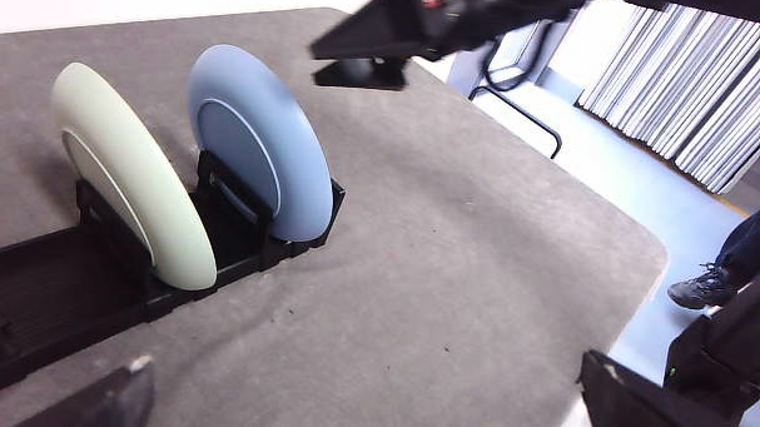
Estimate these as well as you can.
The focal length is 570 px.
(1) Along the gripper's pointing direction, how far is the fingertip plane from the blue plate located at (x=261, y=140)?
(A) 24 inches
(B) 9 inches
(C) 14 inches
Solution: C
(2) Gripper needs to go left or right to reach the blue plate located at (x=261, y=140)?
(A) left
(B) right
Solution: A
(3) Is the rack located at (x=34, y=297) left or right of the robot hand?
(A) left
(B) right
Solution: A
(4) Still short of the rack located at (x=34, y=297) after the jaws advance 16 inches straight ahead?
(A) No
(B) Yes
Solution: A
